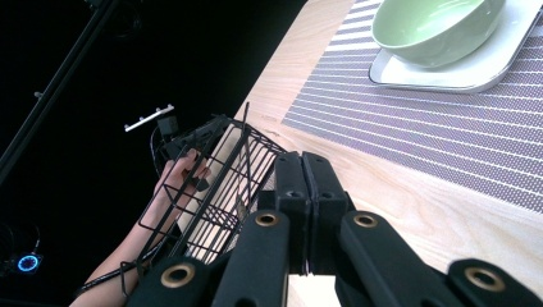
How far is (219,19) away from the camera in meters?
1.186

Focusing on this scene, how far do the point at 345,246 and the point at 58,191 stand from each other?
4.070 ft

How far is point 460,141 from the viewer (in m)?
0.252

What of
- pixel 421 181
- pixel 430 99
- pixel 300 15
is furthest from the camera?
pixel 300 15

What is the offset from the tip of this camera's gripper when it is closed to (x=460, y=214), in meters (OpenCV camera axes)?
(0.146, 0.043, 0.114)

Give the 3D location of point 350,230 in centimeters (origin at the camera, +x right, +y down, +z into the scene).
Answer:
(1.9, 1.9, 6.8)

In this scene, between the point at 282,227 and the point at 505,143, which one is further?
the point at 505,143

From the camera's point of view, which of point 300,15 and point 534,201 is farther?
point 300,15

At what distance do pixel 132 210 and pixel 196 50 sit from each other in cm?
73.0

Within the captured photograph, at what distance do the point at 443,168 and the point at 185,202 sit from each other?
0.438m

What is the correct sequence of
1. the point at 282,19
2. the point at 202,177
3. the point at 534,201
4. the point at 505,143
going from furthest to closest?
the point at 282,19, the point at 202,177, the point at 505,143, the point at 534,201

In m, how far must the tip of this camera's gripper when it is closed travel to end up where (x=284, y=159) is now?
0.007

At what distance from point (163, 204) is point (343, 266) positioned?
1.576 feet

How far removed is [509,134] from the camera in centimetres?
22.5

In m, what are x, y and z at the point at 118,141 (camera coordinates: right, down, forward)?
(-0.595, -0.047, 1.081)

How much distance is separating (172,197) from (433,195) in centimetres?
41.1

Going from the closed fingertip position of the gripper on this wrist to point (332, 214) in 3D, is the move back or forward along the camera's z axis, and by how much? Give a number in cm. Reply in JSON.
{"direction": "back", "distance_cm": 3.4}

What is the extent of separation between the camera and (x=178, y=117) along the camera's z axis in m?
1.193

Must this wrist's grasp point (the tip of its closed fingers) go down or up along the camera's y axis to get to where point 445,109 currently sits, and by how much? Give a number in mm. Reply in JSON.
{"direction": "up", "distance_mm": 51}

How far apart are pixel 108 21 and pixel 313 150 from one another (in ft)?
2.984

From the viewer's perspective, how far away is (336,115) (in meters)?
0.394

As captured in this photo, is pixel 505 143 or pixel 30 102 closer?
pixel 505 143

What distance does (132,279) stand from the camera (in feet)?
1.608

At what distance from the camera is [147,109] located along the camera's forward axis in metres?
1.116

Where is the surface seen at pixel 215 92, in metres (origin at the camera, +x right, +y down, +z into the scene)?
(-0.249, -0.273, 1.253)

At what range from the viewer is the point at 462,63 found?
282mm

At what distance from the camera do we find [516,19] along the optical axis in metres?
0.264
